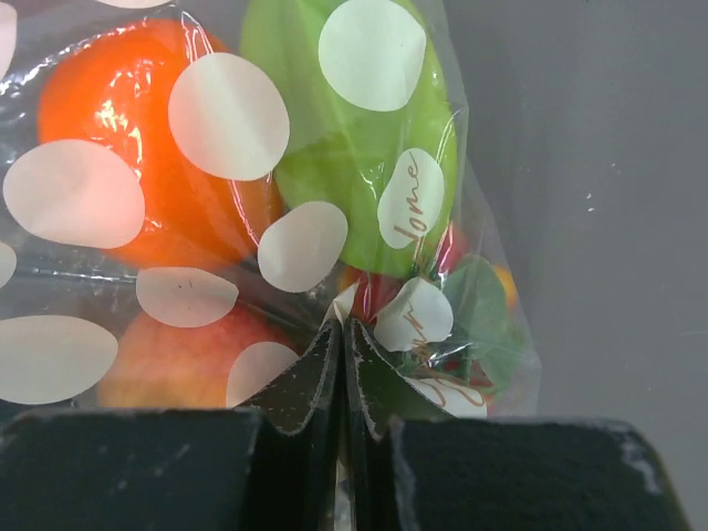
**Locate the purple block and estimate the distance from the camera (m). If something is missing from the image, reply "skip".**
skip

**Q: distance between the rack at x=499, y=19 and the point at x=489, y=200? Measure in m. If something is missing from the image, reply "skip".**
skip

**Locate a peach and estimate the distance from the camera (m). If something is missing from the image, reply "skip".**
x=165, y=361, 0.128 m

